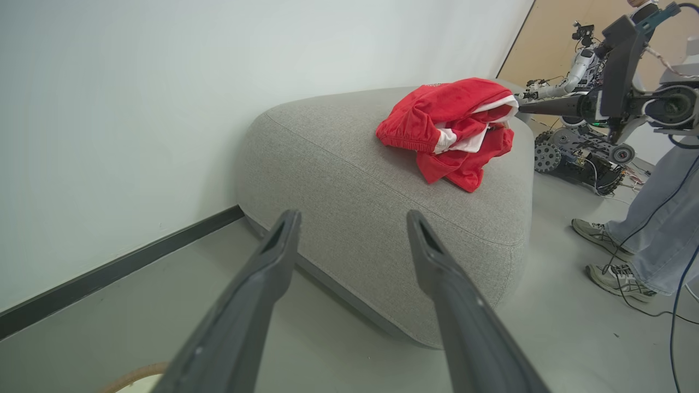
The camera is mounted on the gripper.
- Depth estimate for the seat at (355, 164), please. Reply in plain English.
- 42.2 cm from the camera.
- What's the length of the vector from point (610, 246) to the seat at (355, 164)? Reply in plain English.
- That's roughly 126.8 cm.
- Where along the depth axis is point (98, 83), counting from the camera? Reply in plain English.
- It's about 31.8 cm away.
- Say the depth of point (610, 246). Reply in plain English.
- 105.4 cm or so.
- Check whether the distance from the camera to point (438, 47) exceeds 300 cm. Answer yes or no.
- no
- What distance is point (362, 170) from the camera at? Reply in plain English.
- 41.7 cm or so.
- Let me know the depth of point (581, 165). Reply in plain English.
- The camera is 160.6 cm from point (581, 165).
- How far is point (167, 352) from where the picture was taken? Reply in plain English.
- The depth is 41.9 cm.
